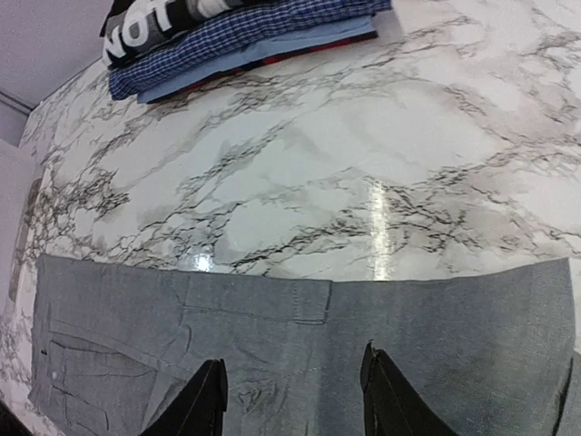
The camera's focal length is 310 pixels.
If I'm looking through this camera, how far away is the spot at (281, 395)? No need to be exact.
19cm
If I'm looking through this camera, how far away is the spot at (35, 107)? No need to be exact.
62cm
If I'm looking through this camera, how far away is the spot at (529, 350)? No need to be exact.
14cm
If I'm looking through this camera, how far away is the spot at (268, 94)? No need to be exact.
28cm
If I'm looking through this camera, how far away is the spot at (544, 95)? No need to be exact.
18cm
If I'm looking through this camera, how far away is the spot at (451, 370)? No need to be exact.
16cm
